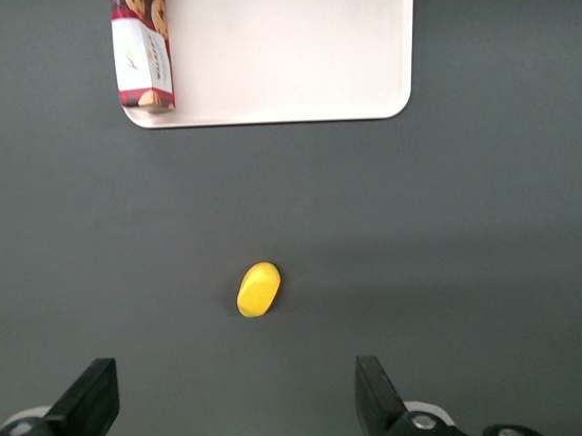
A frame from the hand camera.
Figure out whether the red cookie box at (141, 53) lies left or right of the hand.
left
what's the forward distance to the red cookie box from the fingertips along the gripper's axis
0.339 metres
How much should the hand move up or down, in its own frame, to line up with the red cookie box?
up 0.199 metres
